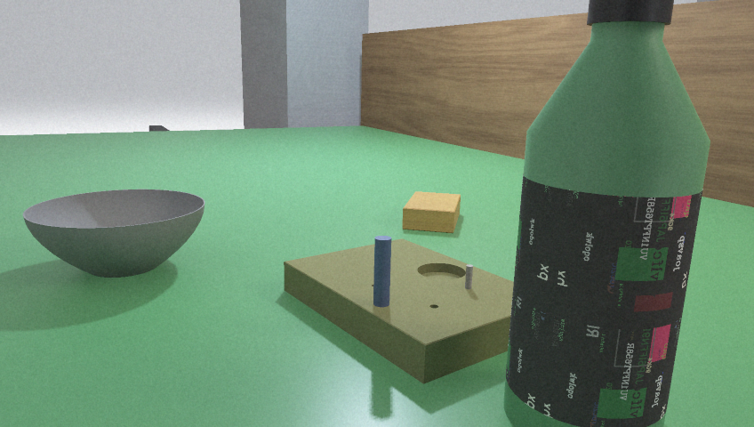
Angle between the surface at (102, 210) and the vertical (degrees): 29°
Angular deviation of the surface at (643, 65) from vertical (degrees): 30°
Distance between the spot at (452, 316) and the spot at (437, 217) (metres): 0.244 m
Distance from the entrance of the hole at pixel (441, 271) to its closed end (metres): 0.007 m
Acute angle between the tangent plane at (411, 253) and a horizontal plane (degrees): 0°
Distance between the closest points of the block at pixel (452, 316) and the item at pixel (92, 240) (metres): 0.078 m
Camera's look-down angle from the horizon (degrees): 14°
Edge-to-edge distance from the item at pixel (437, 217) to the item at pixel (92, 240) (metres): 0.191 m
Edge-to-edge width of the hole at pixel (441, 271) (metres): 0.033 m
